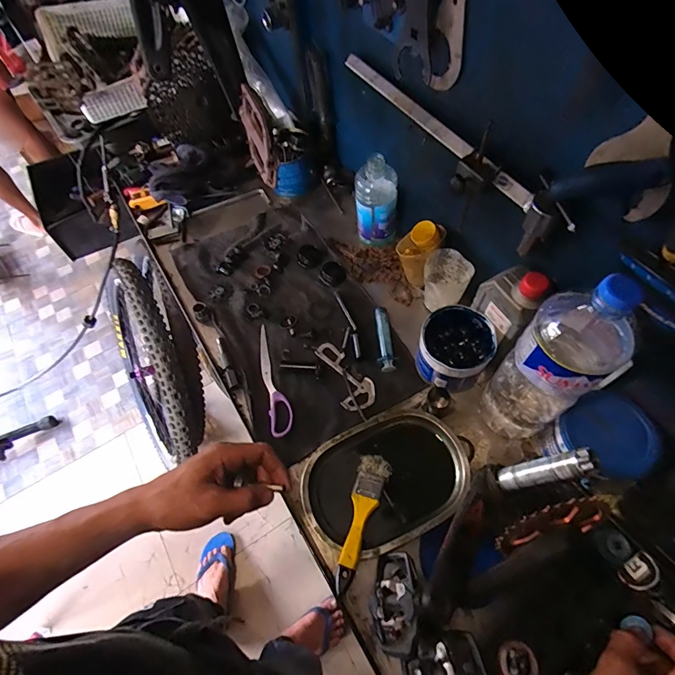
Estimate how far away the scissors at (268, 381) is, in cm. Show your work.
Opposite edges: (264, 325), (282, 437)
Real size across the view: about 17.8 cm
Apparent size = sqrt((282 - 264)^2 + (437 - 325)^2) = 113 px
Focal length: about 400 px
Depth = focal length * real size / apparent size = 400 * 17.8 / 113 = 63.0 cm
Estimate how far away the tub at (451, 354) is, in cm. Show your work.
Opposite edges: (457, 304), (457, 392)
Real size across the view: about 12.9 cm
Apparent size = 392 - 304 = 88 px
Depth = focal length * real size / apparent size = 400 * 12.9 / 88 = 58.6 cm
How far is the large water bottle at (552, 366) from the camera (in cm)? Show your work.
Opposite edges: (480, 408), (642, 295)
Real size across the view: about 22.5 cm
Apparent size = sqrt((642 - 480)^2 + (408 - 295)^2) = 198 px
Depth = focal length * real size / apparent size = 400 * 22.5 / 198 = 45.5 cm
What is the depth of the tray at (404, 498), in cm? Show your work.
Opposite edges: (308, 519), (463, 442)
Real size across the view: about 23.1 cm
Apparent size = sqrt((463 - 308)^2 + (519 - 442)^2) = 173 px
Depth = focal length * real size / apparent size = 400 * 23.1 / 173 = 53.4 cm
